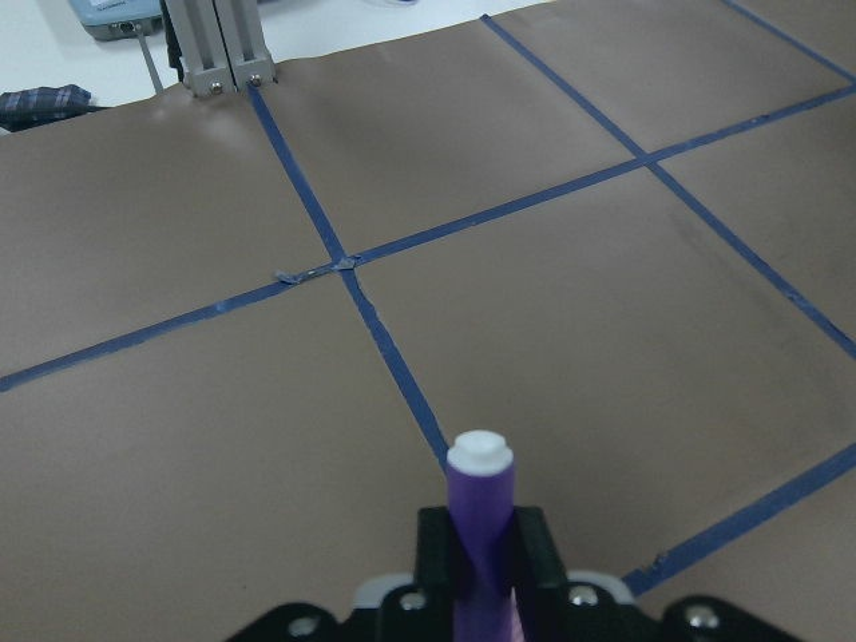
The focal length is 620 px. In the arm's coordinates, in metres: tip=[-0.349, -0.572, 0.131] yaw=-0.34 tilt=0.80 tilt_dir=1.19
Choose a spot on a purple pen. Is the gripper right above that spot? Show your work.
Purple pen: at (479, 471)
Where the gripper would land: (479, 545)
Error right in the picture ~ -0.003 m
Error up in the picture ~ 0.004 m
Picture right, in the arm's axes = (cos(yaw), sin(yaw)) = (cos(-0.34), sin(-0.34)) = (0.943, -0.333)
Picture up, in the arm's axes = (-sin(yaw), cos(yaw)) = (0.333, 0.943)
Move = error right * picture right + error up * picture up = -0.003 * (0.943, -0.333) + 0.004 * (0.333, 0.943) = (-0.001, 0.005) m
New position = tip + move = (-0.349, -0.572) + (-0.001, 0.005) = (-0.350, -0.567) m
Distance to move = sqrt((-0.001)**2 + 0.005**2) = 0.005 m
Lined up (within 0.02 m)? 0.005 < 0.02, so yes
